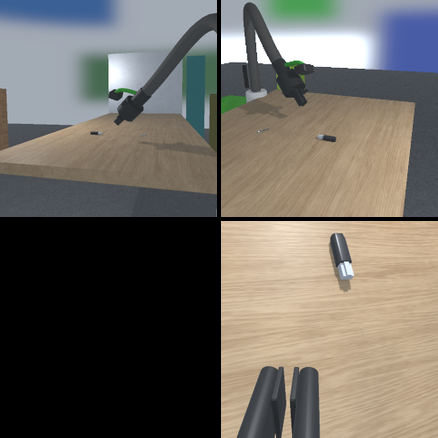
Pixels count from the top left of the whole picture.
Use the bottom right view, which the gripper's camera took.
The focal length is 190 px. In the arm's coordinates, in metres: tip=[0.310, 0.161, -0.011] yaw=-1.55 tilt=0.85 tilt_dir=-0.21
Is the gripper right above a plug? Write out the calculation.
Plug: at (341, 255)
Where the gripper would land, going straight down: (277, 384)
Offset right in the image ≈ 0.051 m
Offset up in the image ≈ 0.118 m
Image right, in the arm's axes = (cos(yaw), sin(yaw)) = (cos(-1.55), sin(-1.55)) = (0.021, -1.000)
Image up, in the arm's axes = (-sin(yaw), cos(yaw)) = (1.000, 0.021)
Move = offset right × image right + offset up × image up = 0.051 × (0.021, -1.000) + 0.118 × (1.000, 0.021) = (0.119, -0.049) m
New position = tip + move = (0.310, 0.161) + (0.119, -0.049) = (0.429, 0.112) m
Distance to move = √(0.119² + (-0.049)²) = 0.129 m
Lined up (within 0.02 m)? 0.129 ≥ 0.02, so no
